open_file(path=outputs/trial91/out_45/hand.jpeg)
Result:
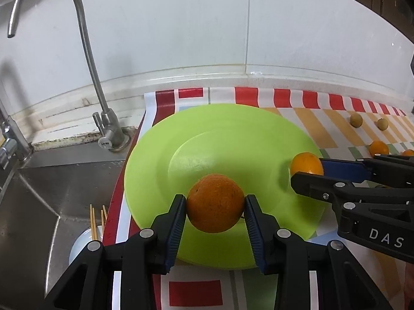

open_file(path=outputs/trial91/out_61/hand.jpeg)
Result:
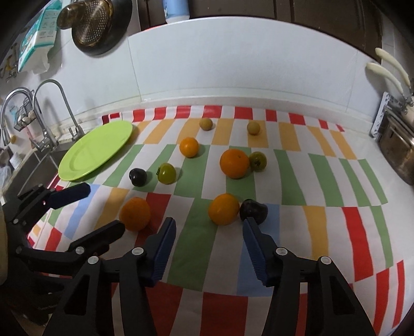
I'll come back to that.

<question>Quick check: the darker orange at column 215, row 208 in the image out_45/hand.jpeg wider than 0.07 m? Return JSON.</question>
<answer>{"value": false}</answer>
